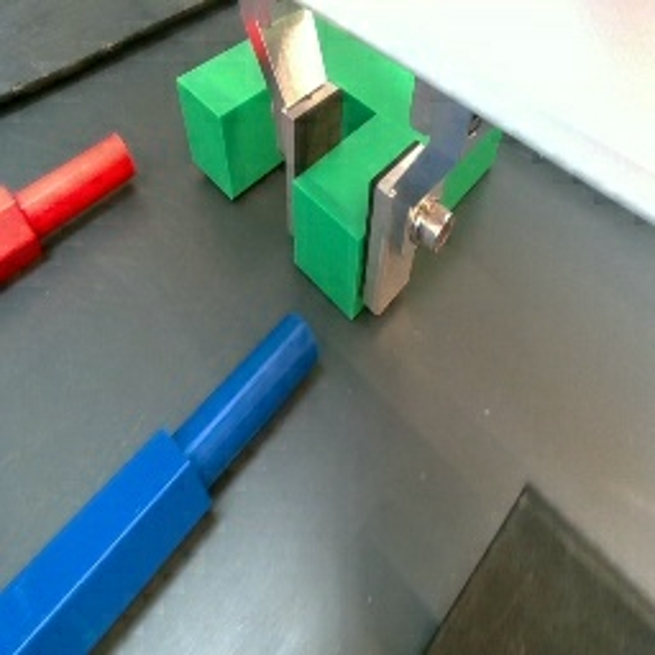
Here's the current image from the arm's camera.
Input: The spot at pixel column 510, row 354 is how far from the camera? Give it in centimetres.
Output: Approx. 13.7 cm.
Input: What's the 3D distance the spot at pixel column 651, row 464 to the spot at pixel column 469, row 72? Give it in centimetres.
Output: Approx. 10.9 cm.
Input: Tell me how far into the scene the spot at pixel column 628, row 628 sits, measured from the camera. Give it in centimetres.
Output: Approx. 6.7 cm.
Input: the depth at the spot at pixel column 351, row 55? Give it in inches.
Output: Approx. 6.9 in.
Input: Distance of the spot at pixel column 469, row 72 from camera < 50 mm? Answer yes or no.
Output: No.
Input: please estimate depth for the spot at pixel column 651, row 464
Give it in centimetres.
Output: Approx. 11.8 cm.
